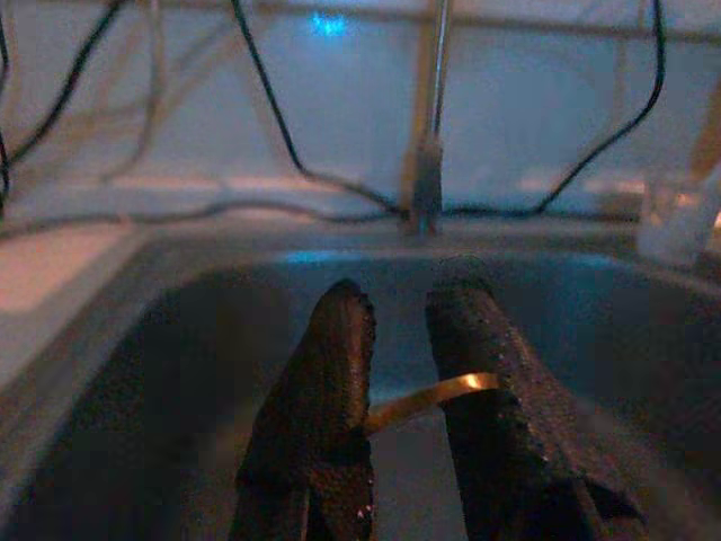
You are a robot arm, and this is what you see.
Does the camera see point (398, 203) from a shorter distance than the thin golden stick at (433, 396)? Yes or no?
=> No.
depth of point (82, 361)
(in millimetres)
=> It's about 251 mm away.
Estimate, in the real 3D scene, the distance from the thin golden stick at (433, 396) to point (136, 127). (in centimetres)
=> Close to 46.4 cm.
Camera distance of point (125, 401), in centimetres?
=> That's 26.8 cm.
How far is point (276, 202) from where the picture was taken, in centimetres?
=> Its depth is about 47.9 cm.
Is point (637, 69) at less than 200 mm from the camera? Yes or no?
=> No.
